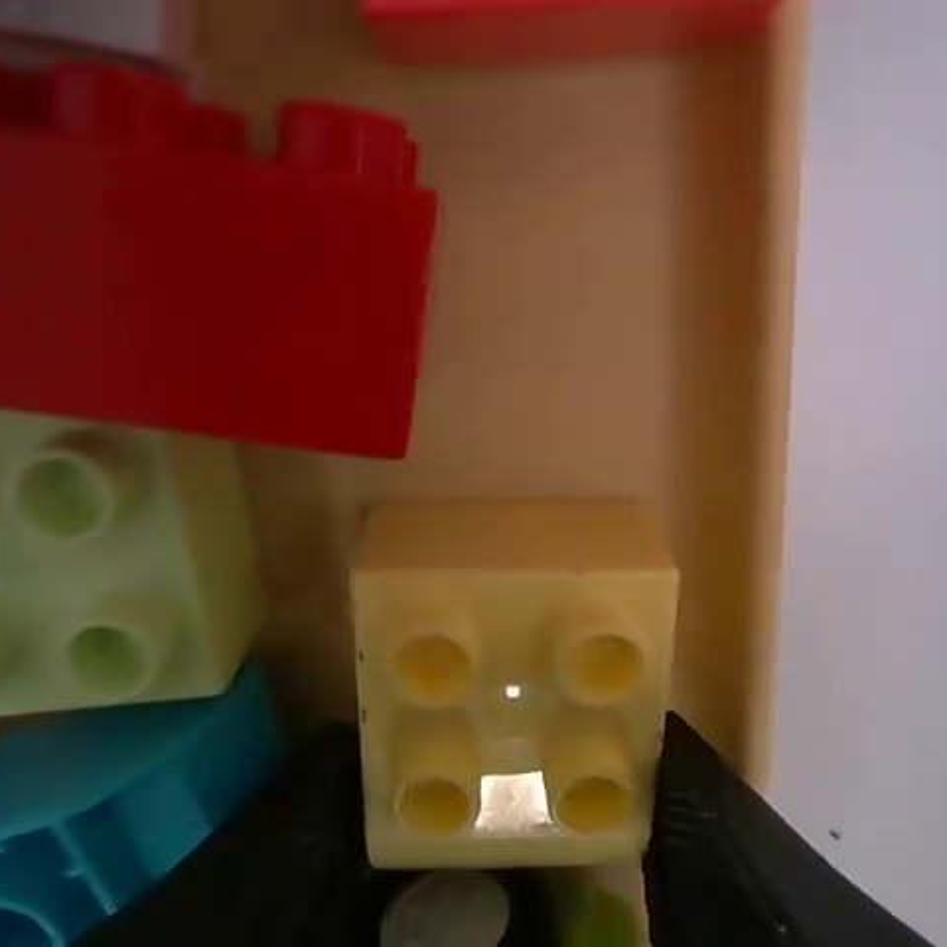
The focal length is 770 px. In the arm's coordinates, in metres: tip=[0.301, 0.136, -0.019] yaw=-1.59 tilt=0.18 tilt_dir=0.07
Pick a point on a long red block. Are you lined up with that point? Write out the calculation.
Long red block: at (148, 287)
Where the gripper would land: (502, 760)
Offset right in the picture ~ -0.024 m
Offset up in the picture ~ 0.058 m
Picture right, in the arm's axes = (cos(yaw), sin(yaw)) = (cos(-1.59), sin(-1.59)) = (-0.019, -1.000)
Picture up, in the arm's axes = (-sin(yaw), cos(yaw)) = (1.000, -0.019)
Move = offset right * picture right + offset up * picture up = -0.024 * (-0.019, -1.000) + 0.058 * (1.000, -0.019) = (0.058, 0.023) m
Goal = tip + move = (0.301, 0.136) + (0.058, 0.023) = (0.359, 0.159) m
Length of the move = sqrt(0.058**2 + 0.023**2) = 0.062 m
Lined up (within 0.02 m)? 0.062 >= 0.02, so no
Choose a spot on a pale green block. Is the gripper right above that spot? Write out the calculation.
Pale green block: at (48, 557)
Where the gripper would land: (502, 760)
Offset right in the picture ~ -0.042 m
Offset up in the picture ~ 0.033 m
Picture right, in the arm's axes = (cos(yaw), sin(yaw)) = (cos(-1.59), sin(-1.59)) = (-0.019, -1.000)
Picture up, in the arm's axes = (-sin(yaw), cos(yaw)) = (1.000, -0.019)
Move = offset right * picture right + offset up * picture up = -0.042 * (-0.019, -1.000) + 0.033 * (1.000, -0.019) = (0.034, 0.041) m
Goal = tip + move = (0.301, 0.136) + (0.034, 0.041) = (0.335, 0.177) m
Length of the move = sqrt(0.034**2 + 0.041**2) = 0.053 m
Lined up (within 0.02 m)? 0.053 >= 0.02, so no
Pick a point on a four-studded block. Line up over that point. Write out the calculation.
Four-studded block: at (517, 719)
Where the gripper would land: (502, 760)
Offset right in the picture ~ 0.002 m
Offset up in the picture ~ 0.015 m
Picture right, in the arm's axes = (cos(yaw), sin(yaw)) = (cos(-1.59), sin(-1.59)) = (-0.019, -1.000)
Picture up, in the arm's axes = (-sin(yaw), cos(yaw)) = (1.000, -0.019)
Move = offset right * picture right + offset up * picture up = 0.002 * (-0.019, -1.000) + 0.015 * (1.000, -0.019) = (0.015, -0.002) m
Goal = tip + move = (0.301, 0.136) + (0.015, -0.002) = (0.316, 0.134) m
Length of the move = sqrt(0.015**2 + (-0.002)**2) = 0.015 m
Lined up before the move (within 0.02 m)? 0.015 < 0.02, so yes
